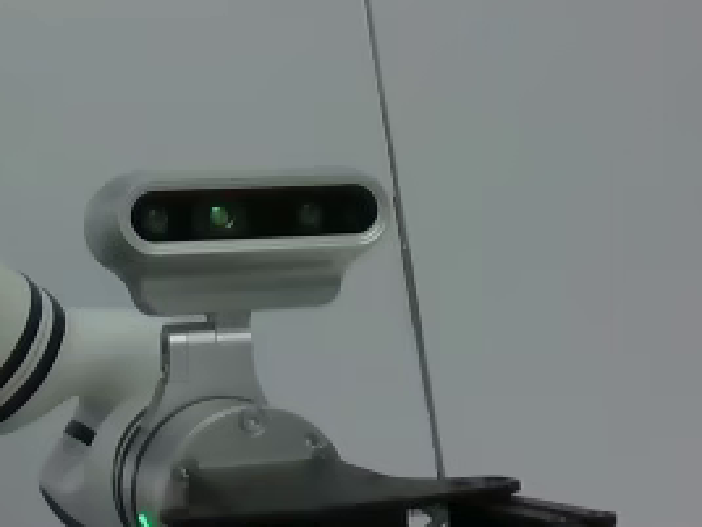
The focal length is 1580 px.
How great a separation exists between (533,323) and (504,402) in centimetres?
4.5

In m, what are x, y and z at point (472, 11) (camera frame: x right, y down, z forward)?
(0.066, -0.135, 0.852)

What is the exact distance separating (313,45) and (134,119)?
103 mm

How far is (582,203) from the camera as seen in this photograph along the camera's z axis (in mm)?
870

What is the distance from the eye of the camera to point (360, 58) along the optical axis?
2.779 ft

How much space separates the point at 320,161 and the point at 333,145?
0.01 metres

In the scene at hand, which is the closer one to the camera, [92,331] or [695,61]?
[92,331]

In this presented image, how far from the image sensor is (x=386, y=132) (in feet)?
2.80

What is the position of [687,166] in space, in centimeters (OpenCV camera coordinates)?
(18.2, -5.3, 87.4)

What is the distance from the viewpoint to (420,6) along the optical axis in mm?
848

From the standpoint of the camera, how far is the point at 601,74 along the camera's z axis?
0.86 metres

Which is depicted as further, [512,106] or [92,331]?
[512,106]

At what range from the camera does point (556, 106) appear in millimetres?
863

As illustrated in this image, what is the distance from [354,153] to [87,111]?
0.14 m

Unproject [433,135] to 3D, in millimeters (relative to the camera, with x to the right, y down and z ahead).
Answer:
(45, -69, 856)

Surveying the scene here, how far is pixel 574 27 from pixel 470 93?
0.219 feet

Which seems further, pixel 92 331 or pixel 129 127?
pixel 129 127

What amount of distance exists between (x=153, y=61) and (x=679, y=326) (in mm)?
320

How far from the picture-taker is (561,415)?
2.890 ft

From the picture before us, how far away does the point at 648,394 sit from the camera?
2.905ft

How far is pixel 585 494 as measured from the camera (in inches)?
34.92
